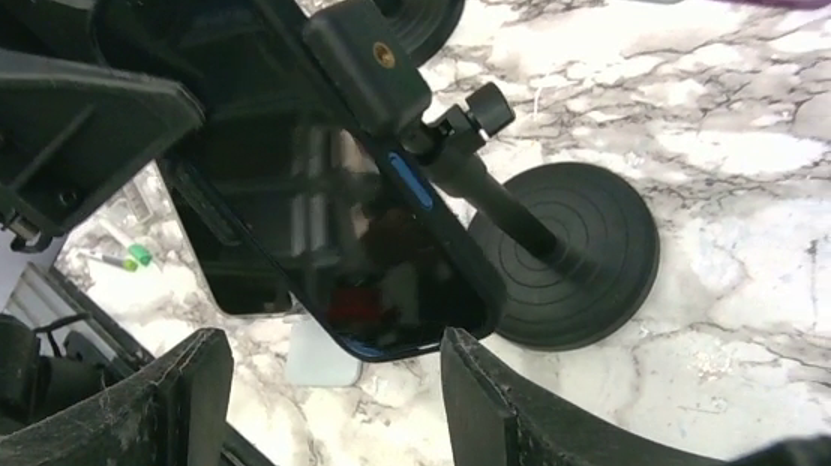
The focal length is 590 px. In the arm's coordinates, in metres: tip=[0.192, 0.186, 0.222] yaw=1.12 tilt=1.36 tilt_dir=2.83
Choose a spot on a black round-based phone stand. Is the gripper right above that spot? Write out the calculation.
Black round-based phone stand: at (569, 298)
Spot straight below the gripper: (582, 443)
Offset right in the image ≈ 0.012 m (as if seen from straight overhead; perspective puts the point's pixel left of the landing spot)
Offset up in the image ≈ 0.072 m
Image right, in the arm's axes = (cos(yaw), sin(yaw)) = (cos(1.12), sin(1.12)) = (0.436, 0.900)
Image up, in the arm's axes = (-sin(yaw), cos(yaw)) = (-0.900, 0.436)
Move = offset right × image right + offset up × image up = 0.012 × (0.436, 0.900) + 0.072 × (-0.900, 0.436) = (-0.060, 0.042) m
New position = tip + move = (0.192, 0.186) + (-0.060, 0.042) = (0.132, 0.228) m
Distance to move = √((-0.060)² + 0.042²) = 0.073 m
Lined up (within 0.02 m)? 0.073 ≥ 0.02, so no
